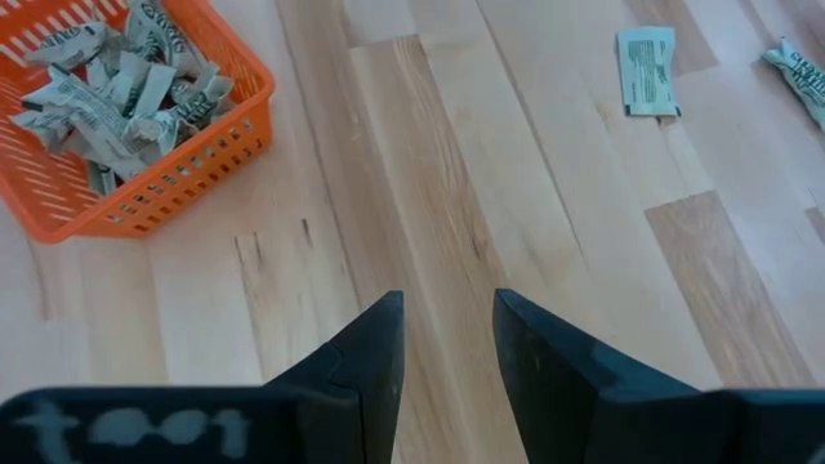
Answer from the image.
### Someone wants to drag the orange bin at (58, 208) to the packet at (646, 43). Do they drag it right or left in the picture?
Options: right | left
right

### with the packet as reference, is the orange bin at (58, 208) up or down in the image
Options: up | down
down

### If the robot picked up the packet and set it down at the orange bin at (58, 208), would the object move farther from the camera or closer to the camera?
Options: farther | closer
closer

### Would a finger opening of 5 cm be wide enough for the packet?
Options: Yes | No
Yes

